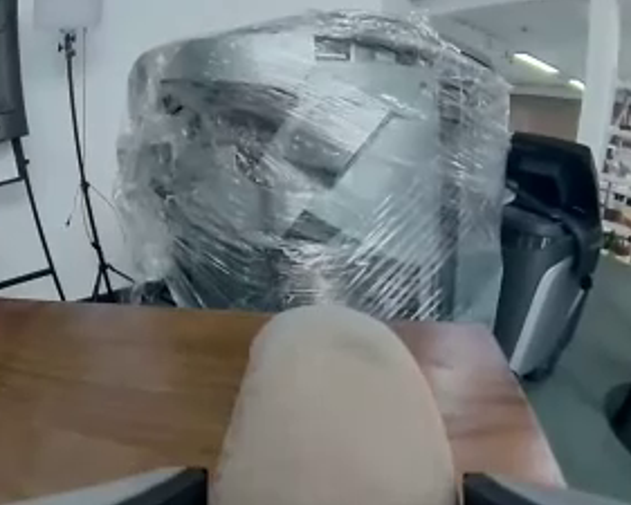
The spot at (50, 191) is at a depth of 124.8 cm.
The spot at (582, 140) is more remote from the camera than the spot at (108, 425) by 225.8 cm.
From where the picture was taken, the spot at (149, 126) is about 35.4 cm away.
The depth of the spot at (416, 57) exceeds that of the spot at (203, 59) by 7.3 cm.
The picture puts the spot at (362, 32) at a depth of 39.8 cm.
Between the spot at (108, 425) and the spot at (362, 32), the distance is 48.0 cm.
